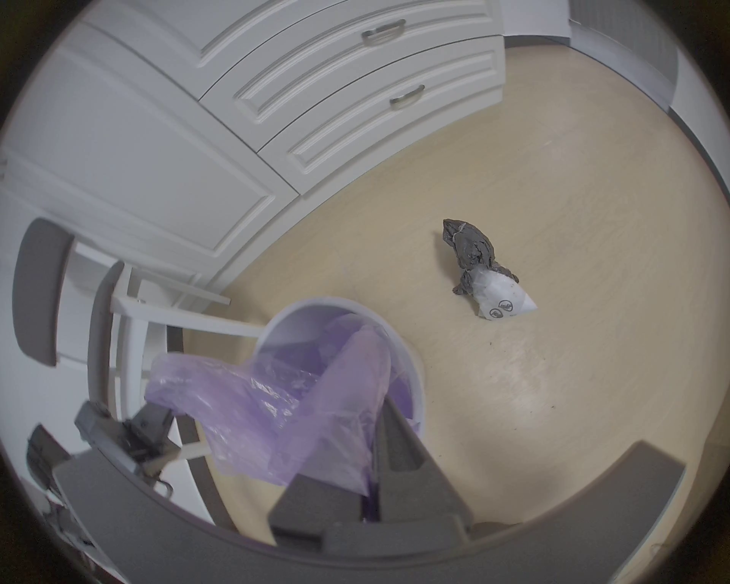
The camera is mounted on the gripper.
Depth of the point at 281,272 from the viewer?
60.1cm

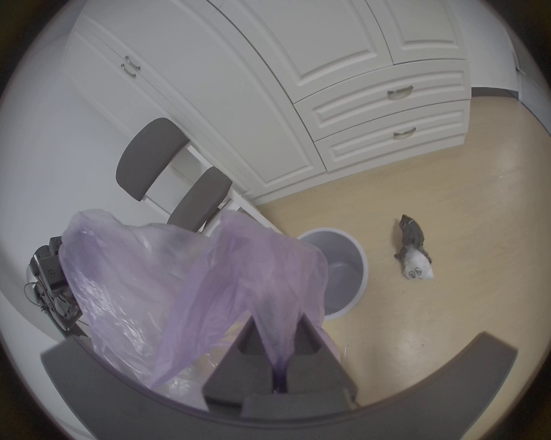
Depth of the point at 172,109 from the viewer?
47.2cm

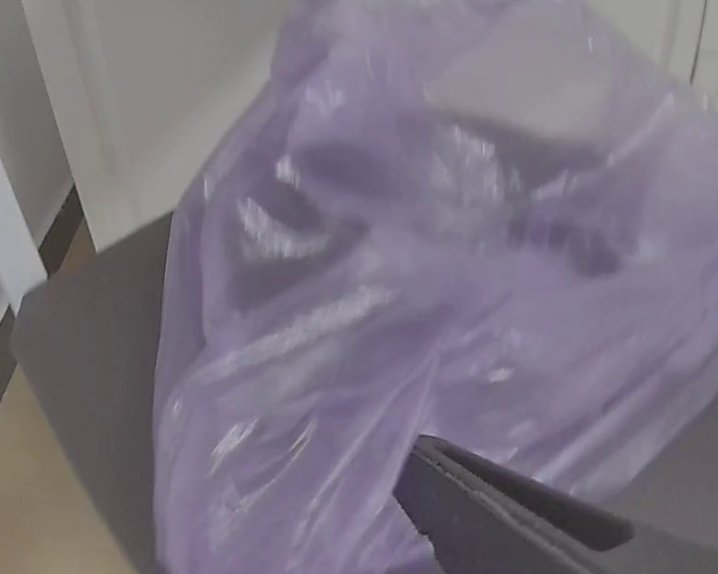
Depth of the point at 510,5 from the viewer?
23.6cm

